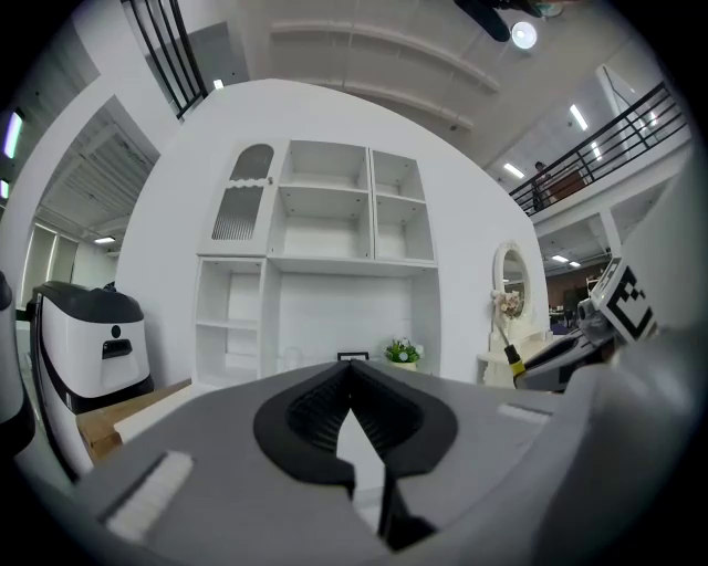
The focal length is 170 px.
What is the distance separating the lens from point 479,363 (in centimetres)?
91.0

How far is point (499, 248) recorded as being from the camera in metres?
1.094

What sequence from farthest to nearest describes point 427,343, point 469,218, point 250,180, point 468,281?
point 469,218, point 468,281, point 427,343, point 250,180

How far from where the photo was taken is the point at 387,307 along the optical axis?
0.860m

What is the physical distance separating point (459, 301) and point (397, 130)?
4.894 feet

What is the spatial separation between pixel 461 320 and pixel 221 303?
134.7 cm

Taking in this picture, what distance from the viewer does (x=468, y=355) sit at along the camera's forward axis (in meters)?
0.903

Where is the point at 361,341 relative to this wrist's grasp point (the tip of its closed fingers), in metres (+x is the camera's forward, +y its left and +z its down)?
(0.697, -0.046, 0.252)

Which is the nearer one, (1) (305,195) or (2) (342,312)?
(1) (305,195)

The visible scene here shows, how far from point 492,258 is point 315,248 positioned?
1331 mm

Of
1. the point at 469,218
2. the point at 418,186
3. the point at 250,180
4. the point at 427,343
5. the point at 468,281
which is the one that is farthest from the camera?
the point at 469,218

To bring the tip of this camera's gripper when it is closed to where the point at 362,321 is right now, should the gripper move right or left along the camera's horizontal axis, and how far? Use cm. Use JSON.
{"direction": "right", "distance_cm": 5.2}

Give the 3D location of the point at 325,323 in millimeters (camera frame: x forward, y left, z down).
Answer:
(794, 120, 210)

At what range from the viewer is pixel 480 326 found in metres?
0.957

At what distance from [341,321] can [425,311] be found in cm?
40.8

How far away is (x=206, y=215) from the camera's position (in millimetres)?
531

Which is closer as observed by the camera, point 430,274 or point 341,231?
point 430,274

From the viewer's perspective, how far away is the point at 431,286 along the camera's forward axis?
2.307ft

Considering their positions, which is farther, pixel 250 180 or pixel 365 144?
pixel 365 144

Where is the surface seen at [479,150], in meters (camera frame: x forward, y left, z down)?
(3.654, -4.060, -4.087)

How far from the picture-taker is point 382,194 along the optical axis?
0.689 metres

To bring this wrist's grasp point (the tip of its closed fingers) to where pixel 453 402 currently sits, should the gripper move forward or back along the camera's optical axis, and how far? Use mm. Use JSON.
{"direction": "back", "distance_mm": 56}

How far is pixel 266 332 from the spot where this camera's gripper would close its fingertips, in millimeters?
578

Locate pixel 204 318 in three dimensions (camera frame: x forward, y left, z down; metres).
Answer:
(0.522, 0.573, 0.152)

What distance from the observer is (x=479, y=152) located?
3.688 metres

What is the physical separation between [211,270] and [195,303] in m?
0.160

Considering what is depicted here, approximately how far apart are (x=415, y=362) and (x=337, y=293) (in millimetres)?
483
